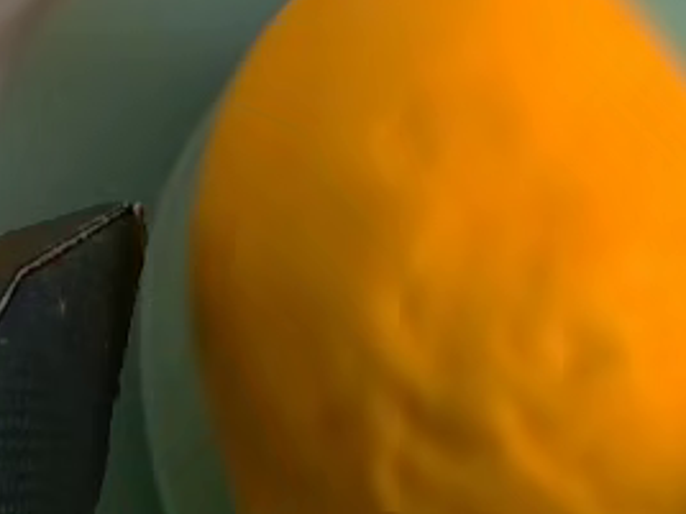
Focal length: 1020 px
Q: Of the two, the point at (19, 54) and the point at (282, 372), which one is farther back?
A) the point at (282, 372)
B) the point at (19, 54)
A: B
Q: Is the point at (405, 443) nearer to the camera than the point at (44, 93), or the other way round?
A) the point at (44, 93)
B) the point at (405, 443)
A: B
Q: Does the point at (351, 129) sit beyond the 13cm mark from the camera?
A) Yes
B) No
A: B
